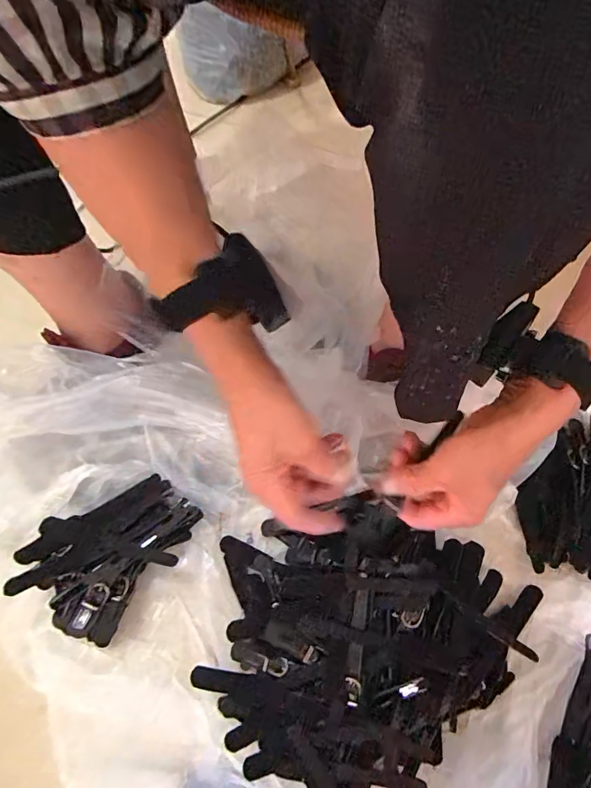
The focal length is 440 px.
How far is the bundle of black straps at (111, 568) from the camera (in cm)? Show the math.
Opposite edges: (171, 483), (52, 624)
Physical span ≈ 16.8 cm
Span in the image = √((171 − 52)² + (624 − 483)²) = 185 px
Distance from the camera = focal length × physical span / span in the image = 440 × 16.8 / 185 = 40.0 cm
